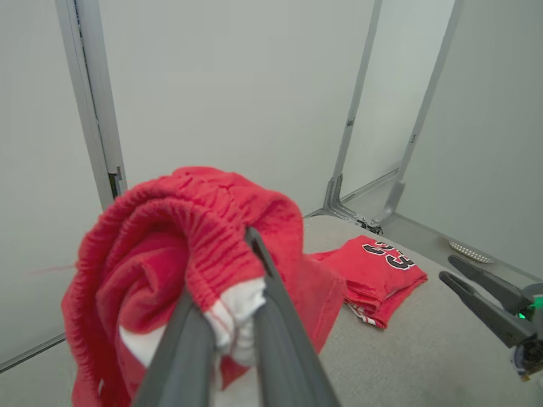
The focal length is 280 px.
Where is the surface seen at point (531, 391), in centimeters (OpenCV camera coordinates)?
(38.8, 28.0, 41.7)

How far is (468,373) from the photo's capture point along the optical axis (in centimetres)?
43.1

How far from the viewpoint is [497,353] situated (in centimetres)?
47.2

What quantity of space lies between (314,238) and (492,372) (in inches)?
16.32

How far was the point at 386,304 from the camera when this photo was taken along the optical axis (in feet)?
1.71

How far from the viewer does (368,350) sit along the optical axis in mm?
437

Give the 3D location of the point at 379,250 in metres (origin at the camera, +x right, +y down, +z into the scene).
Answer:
(0.237, 0.106, 0.638)

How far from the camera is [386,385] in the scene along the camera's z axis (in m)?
0.39

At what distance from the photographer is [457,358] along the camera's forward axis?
45.3 centimetres

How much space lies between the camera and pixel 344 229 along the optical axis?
0.81 m

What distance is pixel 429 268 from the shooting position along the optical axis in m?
0.65

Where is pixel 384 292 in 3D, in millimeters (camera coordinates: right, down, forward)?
(200, 160, 510)

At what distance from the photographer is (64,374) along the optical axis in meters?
0.34

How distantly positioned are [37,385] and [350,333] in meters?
0.47

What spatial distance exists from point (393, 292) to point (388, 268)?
0.05m
